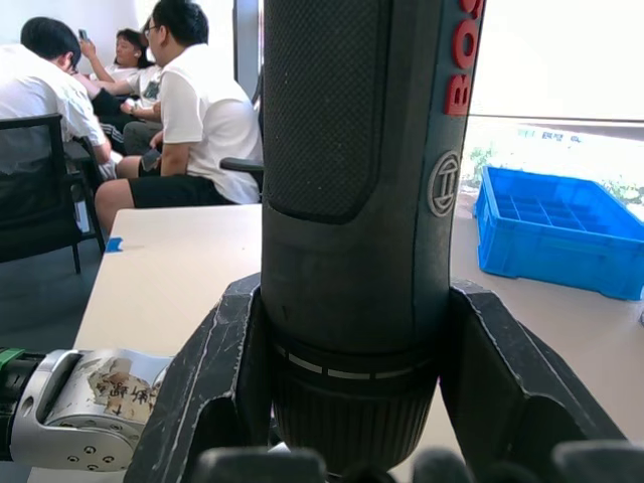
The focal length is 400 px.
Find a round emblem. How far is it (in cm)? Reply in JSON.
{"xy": [444, 180], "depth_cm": 6.4}
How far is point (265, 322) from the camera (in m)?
0.08
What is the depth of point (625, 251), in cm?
46.8
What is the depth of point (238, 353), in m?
0.06
